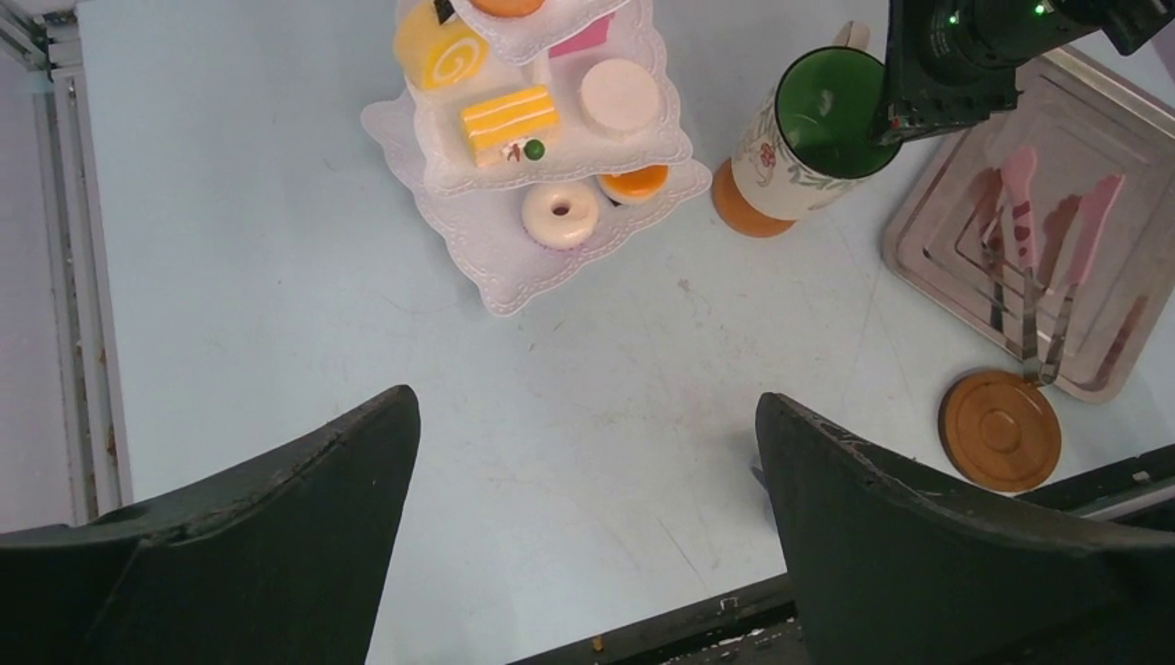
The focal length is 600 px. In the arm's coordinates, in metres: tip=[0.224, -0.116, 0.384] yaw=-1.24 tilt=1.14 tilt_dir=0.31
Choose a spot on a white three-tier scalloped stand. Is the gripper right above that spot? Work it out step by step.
White three-tier scalloped stand: at (520, 276)
Going straight down, the gripper lands at: (562, 466)
Error right in the image: about -0.039 m
Error up in the image: about 0.167 m
Image right, in the arm's axes = (cos(yaw), sin(yaw)) = (cos(-1.24), sin(-1.24)) = (0.325, -0.946)
Image up, in the arm's axes = (-sin(yaw), cos(yaw)) = (0.946, 0.325)
Move = error right * image right + error up * image up = -0.039 * (0.325, -0.946) + 0.167 * (0.946, 0.325) = (0.145, 0.091) m
Goal = tip + move = (0.224, -0.116) + (0.145, 0.091) = (0.369, -0.025) m
Length of the move = sqrt(0.145^2 + 0.091^2) = 0.171 m
Lined up (within 0.02 m)? 0.171 >= 0.02, so no
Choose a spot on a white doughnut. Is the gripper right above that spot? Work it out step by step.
White doughnut: at (560, 207)
Going straight down, the gripper lands at: (562, 466)
Error right in the image: about -0.004 m
Error up in the image: about 0.229 m
Image right, in the arm's axes = (cos(yaw), sin(yaw)) = (cos(-1.24), sin(-1.24)) = (0.325, -0.946)
Image up, in the arm's axes = (-sin(yaw), cos(yaw)) = (0.946, 0.325)
Move = error right * image right + error up * image up = -0.004 * (0.325, -0.946) + 0.229 * (0.946, 0.325) = (0.215, 0.078) m
Goal = tip + move = (0.224, -0.116) + (0.215, 0.078) = (0.439, -0.038) m
Length of the move = sqrt(0.215^2 + 0.078^2) = 0.229 m
Lined up (within 0.02 m)? 0.229 >= 0.02, so no
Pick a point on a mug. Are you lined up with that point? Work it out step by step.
Mug: at (801, 139)
Going straight down, the gripper lands at: (562, 466)
Error right in the image: about 0.188 m
Error up in the image: about 0.253 m
Image right, in the arm's axes = (cos(yaw), sin(yaw)) = (cos(-1.24), sin(-1.24)) = (0.325, -0.946)
Image up, in the arm's axes = (-sin(yaw), cos(yaw)) = (0.946, 0.325)
Move = error right * image right + error up * image up = 0.188 * (0.325, -0.946) + 0.253 * (0.946, 0.325) = (0.300, -0.096) m
Goal = tip + move = (0.224, -0.116) + (0.300, -0.096) = (0.524, -0.212) m
Length of the move = sqrt(0.300^2 + (-0.096)^2) = 0.315 m
Lined up (within 0.02 m)? 0.315 >= 0.02, so no
